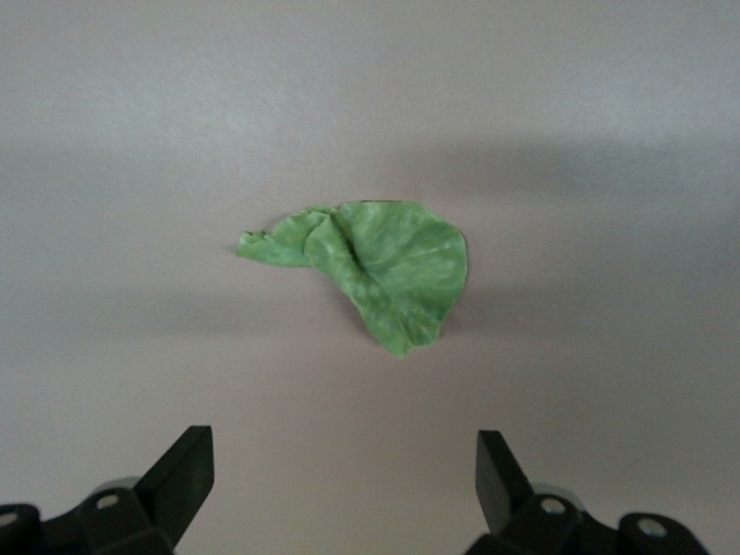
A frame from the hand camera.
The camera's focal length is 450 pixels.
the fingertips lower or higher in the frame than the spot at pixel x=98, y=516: Higher.
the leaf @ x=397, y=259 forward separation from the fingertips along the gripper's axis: 13 cm.
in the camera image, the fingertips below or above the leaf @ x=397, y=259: Below.
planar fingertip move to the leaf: 3 cm to the right; 7 cm up.
